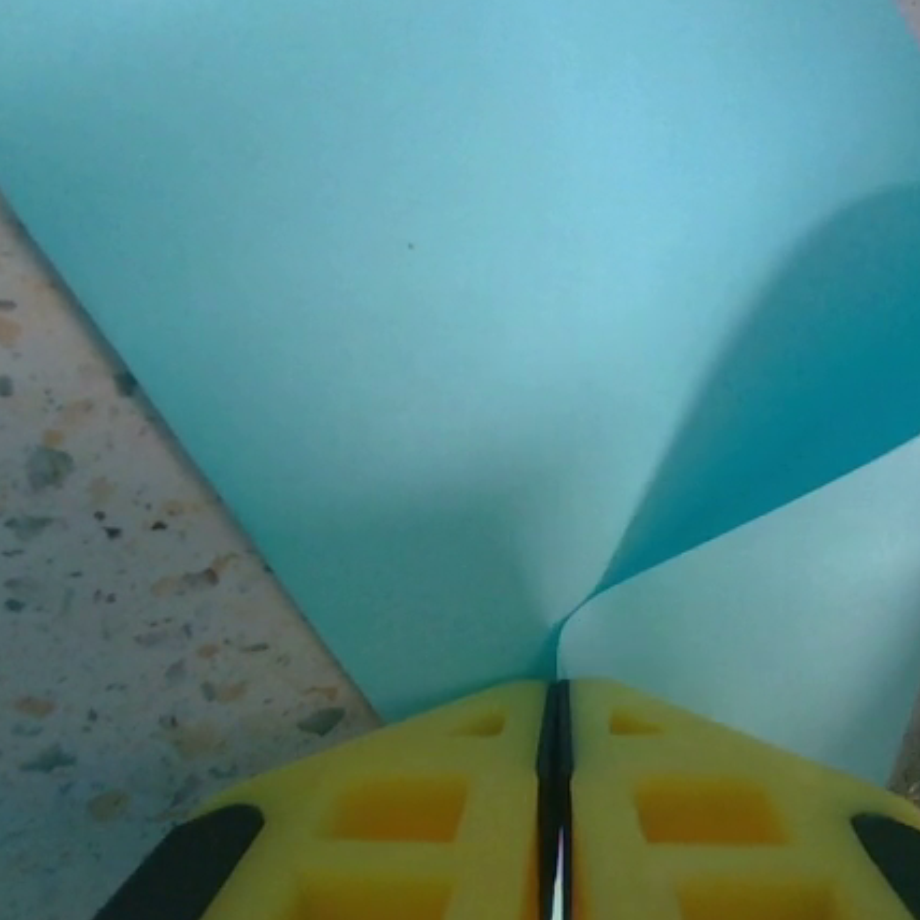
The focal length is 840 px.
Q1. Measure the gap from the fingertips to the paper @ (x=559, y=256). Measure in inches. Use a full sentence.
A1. Measured from the fingertips, the paper @ (x=559, y=256) is 2 inches away.

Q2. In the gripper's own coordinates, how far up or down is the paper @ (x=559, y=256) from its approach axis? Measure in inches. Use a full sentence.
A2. For the arm to point straight at the paper @ (x=559, y=256), its up/down shift in the gripper frame is 2 inches up.

